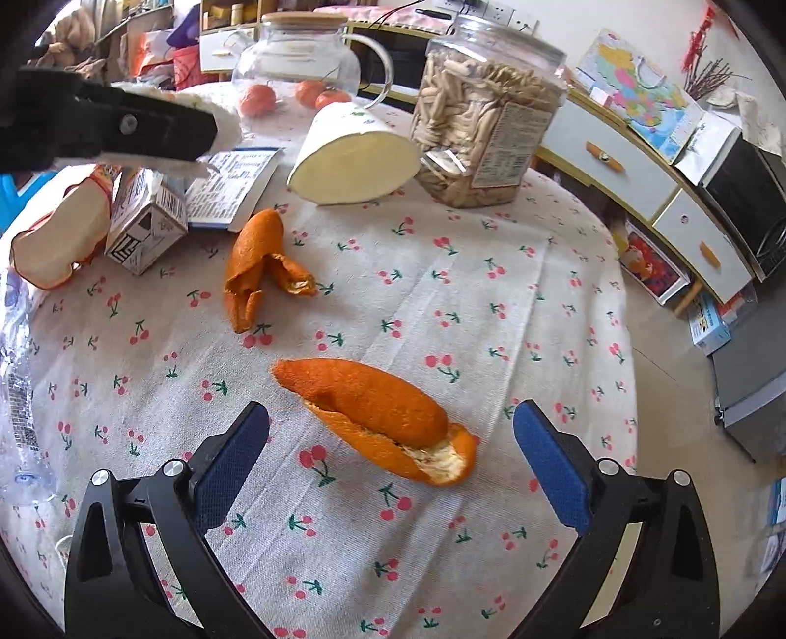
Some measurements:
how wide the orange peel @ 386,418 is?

3 cm

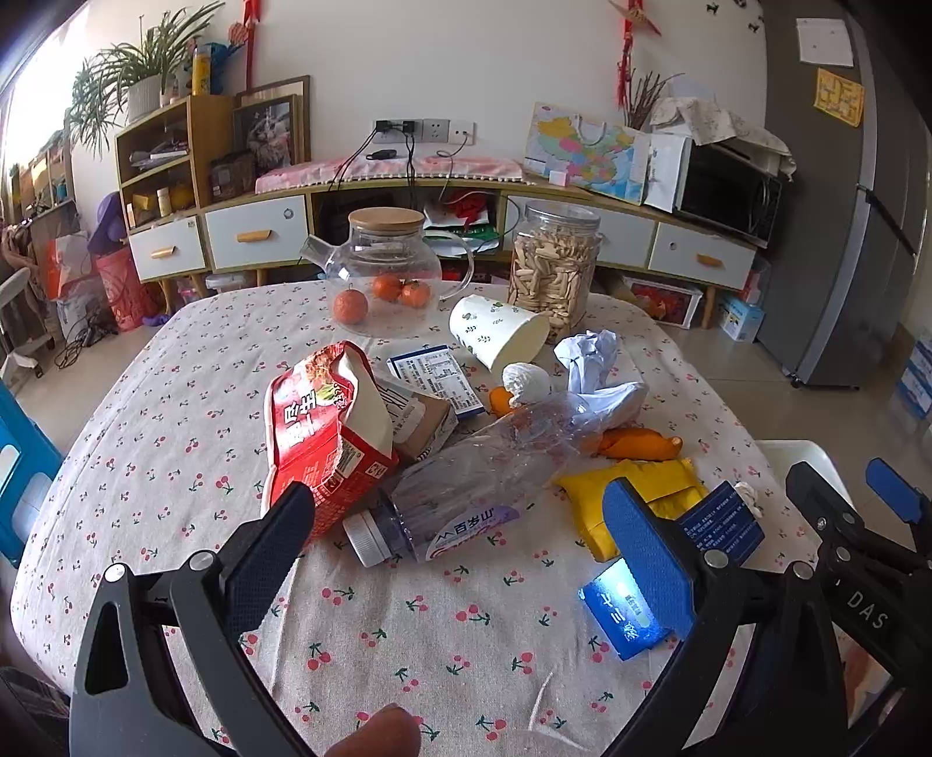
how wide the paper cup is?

6 cm

